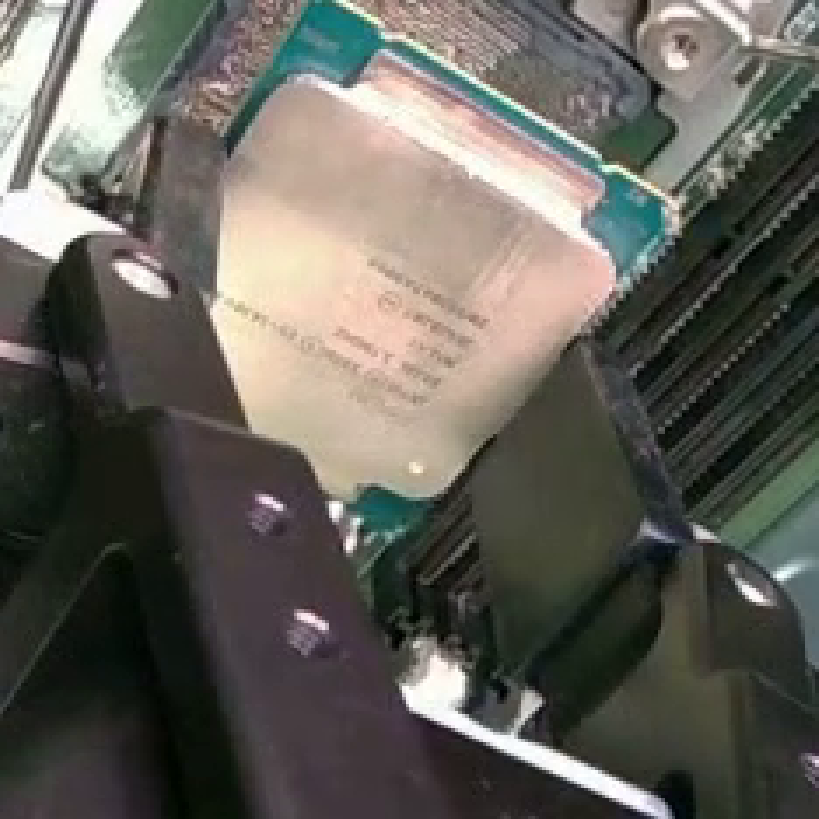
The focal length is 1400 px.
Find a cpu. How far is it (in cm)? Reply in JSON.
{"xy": [456, 232], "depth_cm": 14.4}
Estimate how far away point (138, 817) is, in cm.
7.0
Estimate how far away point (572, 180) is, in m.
0.150
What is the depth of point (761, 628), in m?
0.117
